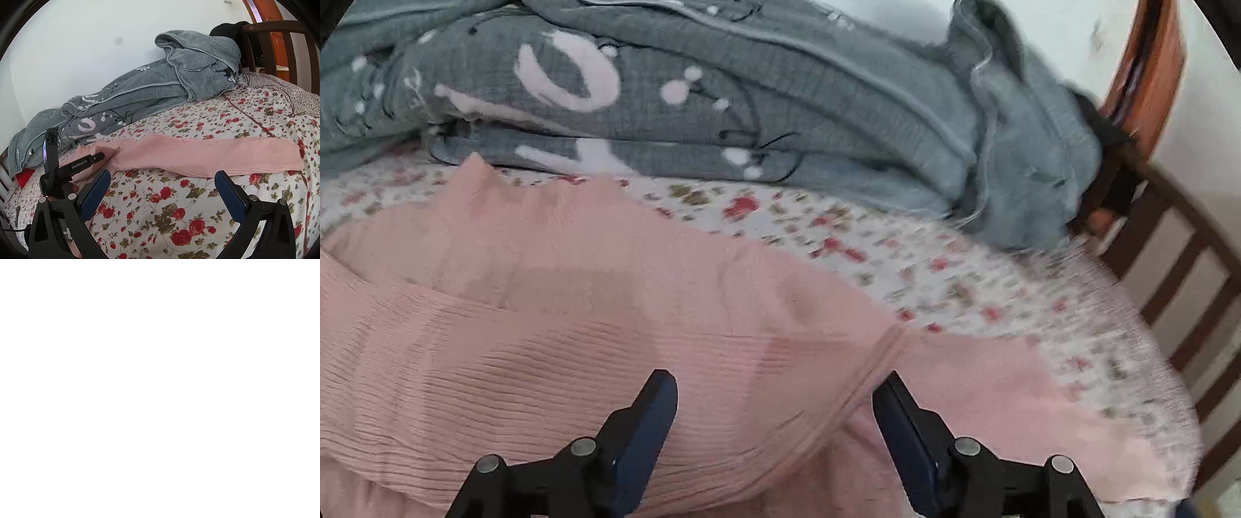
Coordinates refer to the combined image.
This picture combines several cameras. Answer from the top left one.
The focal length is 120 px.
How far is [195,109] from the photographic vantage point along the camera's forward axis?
1.355 feet

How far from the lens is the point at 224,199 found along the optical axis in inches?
3.24

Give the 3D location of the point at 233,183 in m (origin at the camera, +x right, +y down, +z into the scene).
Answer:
(0.055, 0.038, 0.079)

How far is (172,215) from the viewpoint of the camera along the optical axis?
134 mm

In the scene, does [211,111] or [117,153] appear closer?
[117,153]

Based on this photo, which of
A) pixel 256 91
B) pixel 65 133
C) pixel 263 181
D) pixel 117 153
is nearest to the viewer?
pixel 263 181

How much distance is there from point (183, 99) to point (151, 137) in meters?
0.29

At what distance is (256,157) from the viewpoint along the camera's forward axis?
0.15 metres

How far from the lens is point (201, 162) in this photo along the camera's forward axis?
0.644 feet

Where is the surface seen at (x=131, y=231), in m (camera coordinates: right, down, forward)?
(-0.043, 0.132, 0.127)

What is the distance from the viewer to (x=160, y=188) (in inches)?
6.95

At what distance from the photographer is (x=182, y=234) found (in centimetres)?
10.7

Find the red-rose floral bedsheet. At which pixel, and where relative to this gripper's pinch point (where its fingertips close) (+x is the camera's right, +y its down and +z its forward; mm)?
(160, 209), offset (-4, 63, 16)

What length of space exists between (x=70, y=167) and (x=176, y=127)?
0.930 ft

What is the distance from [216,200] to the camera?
129 millimetres

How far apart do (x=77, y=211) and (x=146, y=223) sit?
108 mm

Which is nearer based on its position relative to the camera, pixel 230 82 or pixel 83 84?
pixel 230 82

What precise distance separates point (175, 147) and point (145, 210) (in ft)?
0.45
